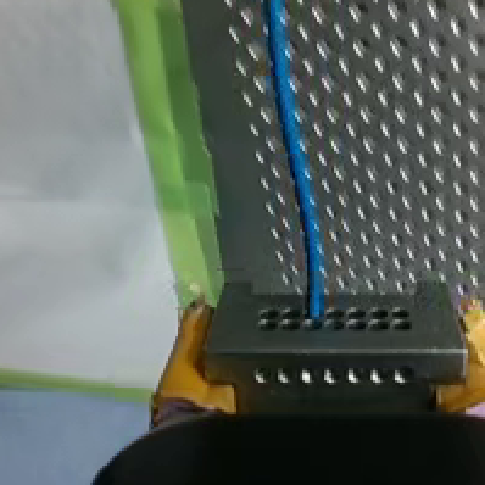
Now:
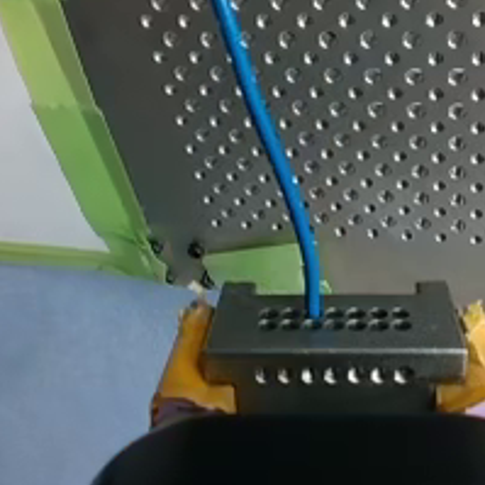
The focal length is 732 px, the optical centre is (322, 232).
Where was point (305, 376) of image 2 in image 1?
moved
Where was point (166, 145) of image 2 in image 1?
hidden
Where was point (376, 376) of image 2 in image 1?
moved
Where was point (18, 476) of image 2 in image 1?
out of view
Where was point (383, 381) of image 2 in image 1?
moved
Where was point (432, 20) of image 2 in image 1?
out of view
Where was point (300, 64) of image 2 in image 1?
[389, 265]
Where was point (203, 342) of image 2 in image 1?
on the gripper
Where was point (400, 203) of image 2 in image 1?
hidden
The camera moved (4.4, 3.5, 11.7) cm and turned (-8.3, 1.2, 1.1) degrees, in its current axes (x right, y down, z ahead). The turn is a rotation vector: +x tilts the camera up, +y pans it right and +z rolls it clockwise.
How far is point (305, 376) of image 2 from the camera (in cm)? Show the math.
Match in image 1: it moved, so can't triangulate
Estimated depth ≈ 11.6 cm
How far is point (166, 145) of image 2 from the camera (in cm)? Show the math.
Match in image 1: hidden, so can't triangulate
Estimated depth ≈ 42.3 cm
